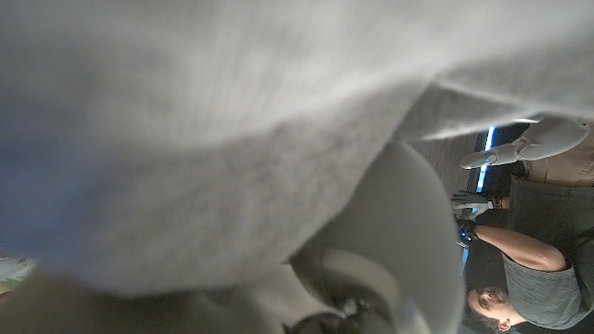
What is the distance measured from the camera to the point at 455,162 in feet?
5.383

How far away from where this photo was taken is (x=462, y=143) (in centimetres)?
159.7

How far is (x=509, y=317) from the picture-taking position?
1252mm

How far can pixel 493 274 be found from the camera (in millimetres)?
1445

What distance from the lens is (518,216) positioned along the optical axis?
1.014 metres
